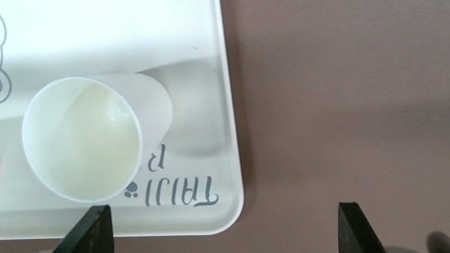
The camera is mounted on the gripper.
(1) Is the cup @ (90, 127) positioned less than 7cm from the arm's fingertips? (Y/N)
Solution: N
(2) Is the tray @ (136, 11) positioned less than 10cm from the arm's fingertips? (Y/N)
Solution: N
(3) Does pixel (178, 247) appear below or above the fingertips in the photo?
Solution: below
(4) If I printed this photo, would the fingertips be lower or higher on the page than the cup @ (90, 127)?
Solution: lower
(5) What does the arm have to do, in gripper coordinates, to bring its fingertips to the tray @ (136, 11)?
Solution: 7.5cm to the left, 8.9cm up, 14.3cm forward
